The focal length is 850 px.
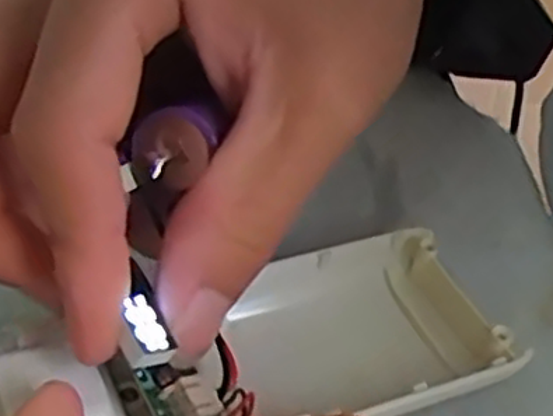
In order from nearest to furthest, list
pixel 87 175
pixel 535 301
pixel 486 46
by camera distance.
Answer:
pixel 87 175, pixel 535 301, pixel 486 46

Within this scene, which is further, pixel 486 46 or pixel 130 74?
pixel 486 46

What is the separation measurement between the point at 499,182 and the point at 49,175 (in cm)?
13.9

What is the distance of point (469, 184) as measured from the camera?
234mm

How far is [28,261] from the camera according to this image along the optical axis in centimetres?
15.4

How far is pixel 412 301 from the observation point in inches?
7.99

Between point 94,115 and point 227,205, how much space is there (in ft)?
0.097

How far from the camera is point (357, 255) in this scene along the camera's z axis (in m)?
0.204

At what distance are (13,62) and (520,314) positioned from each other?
13.0cm

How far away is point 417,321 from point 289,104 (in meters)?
0.069

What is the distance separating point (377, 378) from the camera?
18.4 cm

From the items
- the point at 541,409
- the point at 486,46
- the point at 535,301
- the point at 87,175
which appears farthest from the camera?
the point at 486,46

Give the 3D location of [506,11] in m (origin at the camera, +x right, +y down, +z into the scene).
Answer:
(0.066, -0.057, 0.247)

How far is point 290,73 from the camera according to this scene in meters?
0.158

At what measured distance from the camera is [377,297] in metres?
0.203

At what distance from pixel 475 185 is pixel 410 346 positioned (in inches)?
2.37

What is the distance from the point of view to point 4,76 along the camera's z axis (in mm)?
151

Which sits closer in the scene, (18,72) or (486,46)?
(18,72)

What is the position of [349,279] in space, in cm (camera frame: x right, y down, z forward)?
(1.7, 1.7, 20.4)

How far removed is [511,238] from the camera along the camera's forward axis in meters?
0.223

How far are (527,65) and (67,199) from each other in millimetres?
159

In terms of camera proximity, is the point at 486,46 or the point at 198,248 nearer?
the point at 198,248

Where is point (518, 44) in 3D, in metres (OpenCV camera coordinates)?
(0.070, -0.047, 0.248)
